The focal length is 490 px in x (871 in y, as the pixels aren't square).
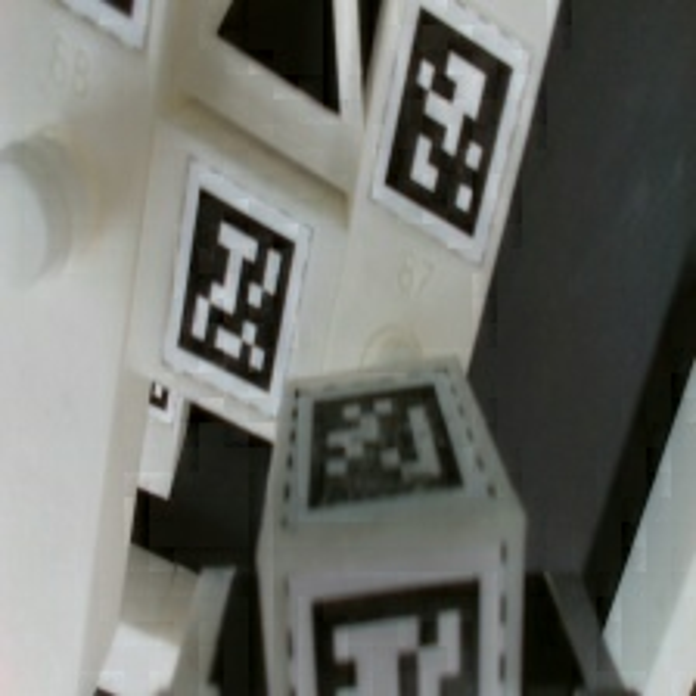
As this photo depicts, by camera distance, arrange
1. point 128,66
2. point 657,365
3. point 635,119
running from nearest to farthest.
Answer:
point 128,66 → point 635,119 → point 657,365

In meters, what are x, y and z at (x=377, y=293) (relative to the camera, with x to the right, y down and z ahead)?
(0.005, -0.006, 0.108)

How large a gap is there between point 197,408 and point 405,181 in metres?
0.138

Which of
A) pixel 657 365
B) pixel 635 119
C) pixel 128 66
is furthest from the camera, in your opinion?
pixel 657 365

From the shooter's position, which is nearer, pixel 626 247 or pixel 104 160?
pixel 104 160

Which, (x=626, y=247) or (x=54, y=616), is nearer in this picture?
(x=54, y=616)

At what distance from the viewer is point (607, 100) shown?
19.7cm

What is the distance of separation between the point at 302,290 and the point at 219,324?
1.9cm

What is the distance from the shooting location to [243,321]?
4.30 inches

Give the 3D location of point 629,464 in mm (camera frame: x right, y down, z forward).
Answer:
(127, 32, 227)

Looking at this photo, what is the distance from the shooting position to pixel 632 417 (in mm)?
223

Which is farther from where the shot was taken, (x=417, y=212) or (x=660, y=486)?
(x=660, y=486)

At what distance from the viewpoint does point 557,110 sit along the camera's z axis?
0.196 metres

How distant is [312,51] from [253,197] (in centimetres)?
9.5

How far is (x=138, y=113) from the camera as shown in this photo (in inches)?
3.96

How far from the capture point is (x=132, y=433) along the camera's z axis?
0.413 feet

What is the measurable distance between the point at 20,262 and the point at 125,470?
4.8 cm

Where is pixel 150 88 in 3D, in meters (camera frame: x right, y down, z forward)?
(-0.041, -0.029, 0.100)

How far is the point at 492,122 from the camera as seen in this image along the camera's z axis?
0.338ft

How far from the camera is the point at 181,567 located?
0.221 meters

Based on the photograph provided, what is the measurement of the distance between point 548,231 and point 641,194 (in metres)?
0.039

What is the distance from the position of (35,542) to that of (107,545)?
0.015m

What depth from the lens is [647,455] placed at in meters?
0.227
